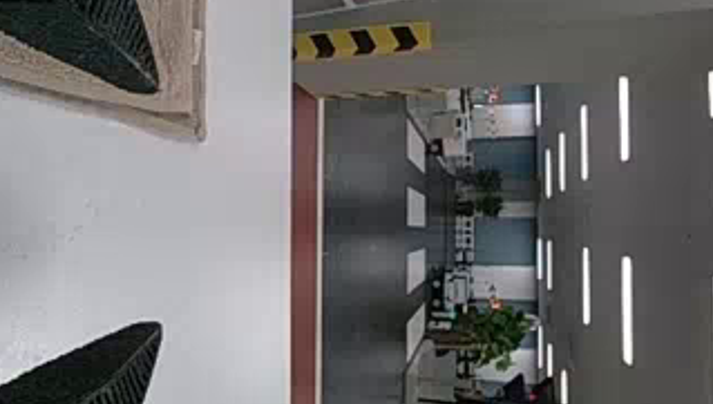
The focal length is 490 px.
What's the 3D distance the surface at 177,21 to the surface at 300,309?

2.58 metres

Which is farther away in this picture, the surface at 329,349 or the towel at 186,41?

The surface at 329,349

Need depth of the surface at 439,88 from the camera.

2.84 metres

how far away is the surface at 222,106 from the camera in this shot

0.42 metres

Distance of the surface at 177,21 from camera < 0.18 metres? Reply YES or NO.

NO

